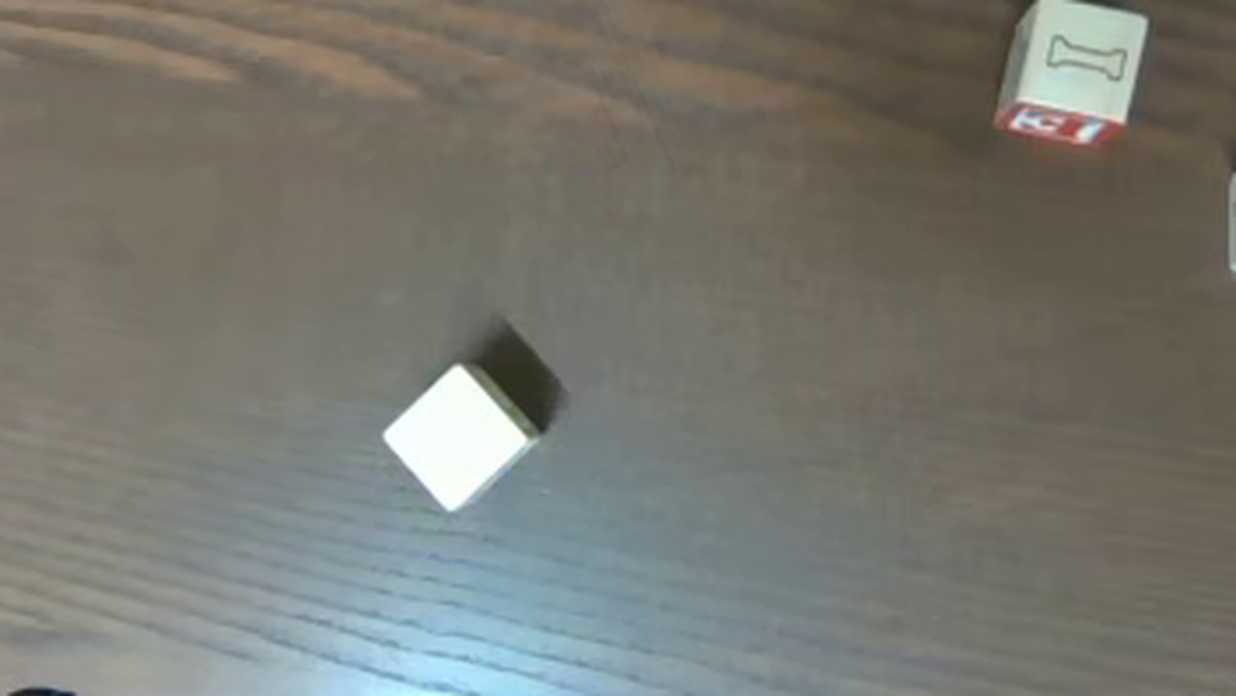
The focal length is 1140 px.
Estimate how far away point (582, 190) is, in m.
0.348
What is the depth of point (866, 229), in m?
0.338
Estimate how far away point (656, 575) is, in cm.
34.0
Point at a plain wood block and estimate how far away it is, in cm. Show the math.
Pixel: (460, 435)
Endpoints: (420, 477), (504, 393)
Size in the image = √((504 - 420)² + (477 - 393)²) = 119 px
Physical size ≈ 3.3 cm
Depth = focal length × physical size / size in the image = 1140 × 3.3 / 119 = 31.6 cm
